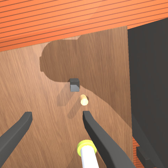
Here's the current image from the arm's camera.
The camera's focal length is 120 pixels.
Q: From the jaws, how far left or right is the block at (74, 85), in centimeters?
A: 4.6 to the right
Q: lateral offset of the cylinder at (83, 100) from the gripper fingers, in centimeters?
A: 8.1 to the right
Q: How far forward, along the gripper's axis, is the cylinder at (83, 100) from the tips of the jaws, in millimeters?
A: 272
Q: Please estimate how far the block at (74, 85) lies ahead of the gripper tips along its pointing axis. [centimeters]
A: 27.4
